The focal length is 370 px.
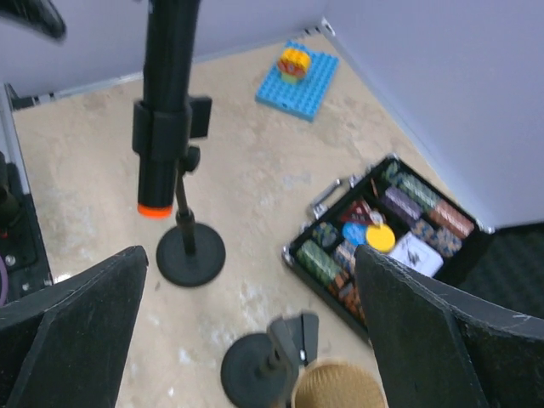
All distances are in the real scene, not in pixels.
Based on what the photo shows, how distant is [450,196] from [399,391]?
680mm

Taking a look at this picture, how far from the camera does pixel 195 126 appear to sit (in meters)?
0.35

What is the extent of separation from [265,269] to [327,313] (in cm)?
11.8

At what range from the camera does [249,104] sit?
30.05 inches

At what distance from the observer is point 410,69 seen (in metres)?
0.75

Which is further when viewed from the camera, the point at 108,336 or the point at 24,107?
the point at 24,107

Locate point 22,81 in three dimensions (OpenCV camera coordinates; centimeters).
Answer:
(-49.6, -24.4, 70.5)

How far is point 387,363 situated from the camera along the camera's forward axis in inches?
4.67

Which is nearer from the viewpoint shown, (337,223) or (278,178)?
(337,223)

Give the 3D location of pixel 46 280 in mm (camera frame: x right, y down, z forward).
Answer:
(-341, 115, 535)

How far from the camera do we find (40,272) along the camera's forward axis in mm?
538

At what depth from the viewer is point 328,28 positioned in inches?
36.80

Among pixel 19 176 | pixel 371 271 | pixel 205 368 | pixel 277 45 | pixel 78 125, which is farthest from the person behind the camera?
pixel 277 45

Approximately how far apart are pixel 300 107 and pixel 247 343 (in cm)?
46.4

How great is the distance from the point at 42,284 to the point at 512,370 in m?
0.61

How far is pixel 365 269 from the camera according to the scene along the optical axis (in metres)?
0.14

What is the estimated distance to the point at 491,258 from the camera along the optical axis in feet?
1.94

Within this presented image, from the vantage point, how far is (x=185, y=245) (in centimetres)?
54.5

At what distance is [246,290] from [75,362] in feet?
1.62

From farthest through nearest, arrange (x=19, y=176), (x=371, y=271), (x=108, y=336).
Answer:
(x=19, y=176) > (x=371, y=271) > (x=108, y=336)

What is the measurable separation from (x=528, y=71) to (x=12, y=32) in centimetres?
84.6

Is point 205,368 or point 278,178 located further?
point 278,178

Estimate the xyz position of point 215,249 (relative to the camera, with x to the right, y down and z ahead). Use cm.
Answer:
(-9.2, 7.3, 59.0)
